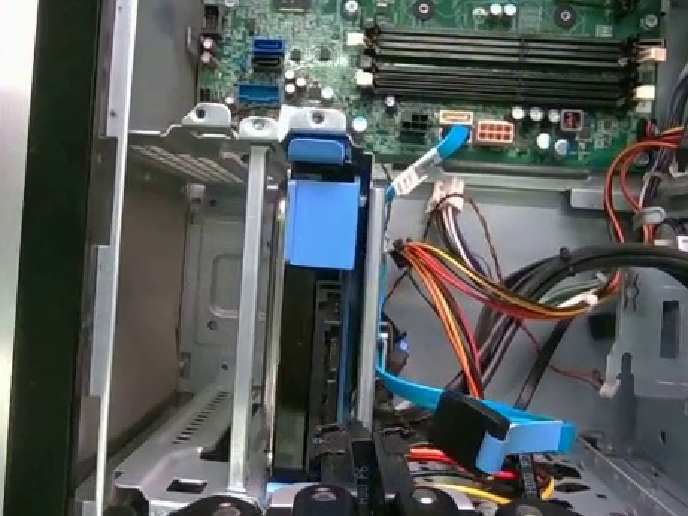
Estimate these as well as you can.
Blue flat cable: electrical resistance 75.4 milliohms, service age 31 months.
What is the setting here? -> It is the inside of an open computer case with a grey metal interior.
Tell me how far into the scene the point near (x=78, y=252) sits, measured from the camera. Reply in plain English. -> The depth of the point near (x=78, y=252) is 16.5 cm.
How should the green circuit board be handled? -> Hold it by its edges and avoid touching the components, with the power off and static discharged.
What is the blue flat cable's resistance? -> 75.4 milliohms
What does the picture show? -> It shows an opened desktop computer with a green circuit board at the top, a metal drive cage with a blue plastic part on the left, and bundles of coloured cables on the right.
